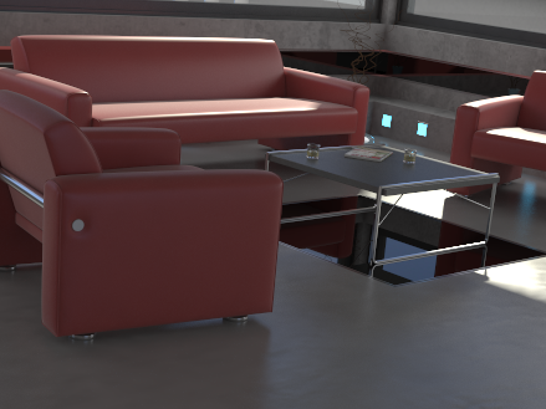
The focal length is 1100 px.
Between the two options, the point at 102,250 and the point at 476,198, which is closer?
the point at 102,250

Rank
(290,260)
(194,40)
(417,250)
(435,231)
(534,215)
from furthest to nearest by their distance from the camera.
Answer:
(194,40) > (534,215) > (435,231) > (417,250) > (290,260)

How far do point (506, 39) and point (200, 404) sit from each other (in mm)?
6545

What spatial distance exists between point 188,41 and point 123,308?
4.00m

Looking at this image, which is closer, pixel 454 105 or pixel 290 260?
pixel 290 260

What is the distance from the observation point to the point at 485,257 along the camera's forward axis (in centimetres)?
635

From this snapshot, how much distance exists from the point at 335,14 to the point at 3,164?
5.67 meters

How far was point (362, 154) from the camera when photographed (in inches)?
267

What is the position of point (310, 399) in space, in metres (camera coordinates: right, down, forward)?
(0.14, 0.74, 4.11)

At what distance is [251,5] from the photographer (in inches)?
378

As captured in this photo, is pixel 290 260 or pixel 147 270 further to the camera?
pixel 290 260

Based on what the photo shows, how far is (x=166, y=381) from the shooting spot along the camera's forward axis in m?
4.17

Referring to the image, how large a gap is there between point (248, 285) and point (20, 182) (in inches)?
42.9

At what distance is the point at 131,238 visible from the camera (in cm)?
447

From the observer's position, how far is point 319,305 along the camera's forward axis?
5.23 m

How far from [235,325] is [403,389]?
2.98ft

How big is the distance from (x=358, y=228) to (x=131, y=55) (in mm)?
2165

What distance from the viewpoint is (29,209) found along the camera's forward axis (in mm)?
5014

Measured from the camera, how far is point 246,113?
747 centimetres

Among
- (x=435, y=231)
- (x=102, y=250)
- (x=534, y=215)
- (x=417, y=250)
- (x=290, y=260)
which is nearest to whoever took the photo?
(x=102, y=250)

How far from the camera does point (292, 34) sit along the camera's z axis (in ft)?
32.3

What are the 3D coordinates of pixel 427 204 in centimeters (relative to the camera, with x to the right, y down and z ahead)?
(106, 0, 759)

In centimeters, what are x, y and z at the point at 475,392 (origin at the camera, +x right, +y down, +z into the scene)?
(81, 75, 432)
